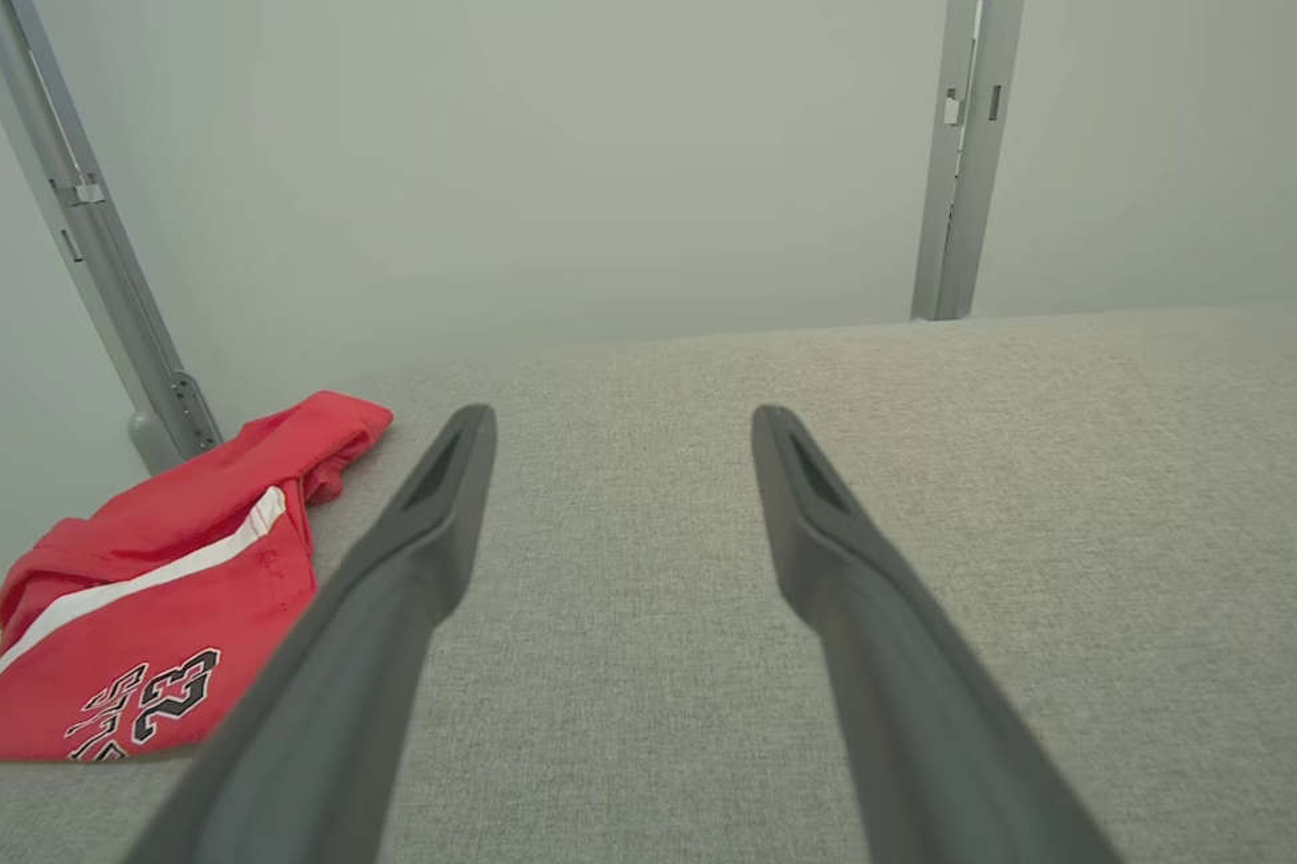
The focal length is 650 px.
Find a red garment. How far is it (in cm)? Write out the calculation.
Pixel: (150, 604)
Edge pixels: (34, 758), (287, 409)
Size in pixels = √((287 - 34)² + (758 - 409)²) = 431 px
Real size ≈ 19.8 cm
Depth = focal length · real size / size in pixels = 650 · 19.8 / 431 = 29.9 cm
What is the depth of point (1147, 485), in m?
0.289
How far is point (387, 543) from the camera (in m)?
0.074
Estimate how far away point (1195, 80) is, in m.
0.647
